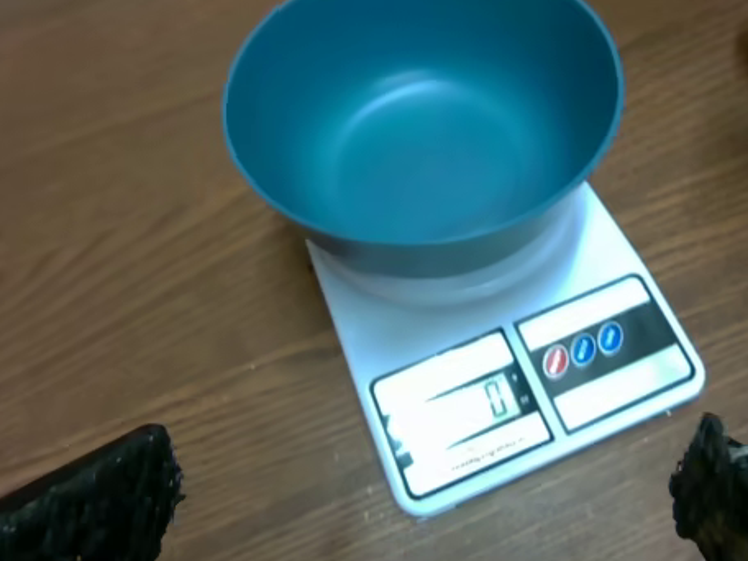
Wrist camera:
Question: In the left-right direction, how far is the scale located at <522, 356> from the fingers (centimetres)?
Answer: 3.9 centimetres right

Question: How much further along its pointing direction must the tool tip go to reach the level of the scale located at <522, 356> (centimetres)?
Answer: 13.3 centimetres

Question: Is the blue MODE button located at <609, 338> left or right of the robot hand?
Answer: right

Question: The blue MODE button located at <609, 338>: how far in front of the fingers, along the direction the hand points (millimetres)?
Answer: 138 millimetres

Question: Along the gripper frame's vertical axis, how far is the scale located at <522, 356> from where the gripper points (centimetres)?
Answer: 7.3 centimetres down

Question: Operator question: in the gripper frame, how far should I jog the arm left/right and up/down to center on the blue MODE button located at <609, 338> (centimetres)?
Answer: 8.0 centimetres right and 6.7 centimetres down

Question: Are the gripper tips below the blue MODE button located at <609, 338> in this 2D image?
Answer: yes

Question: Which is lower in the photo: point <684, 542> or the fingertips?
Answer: point <684, 542>

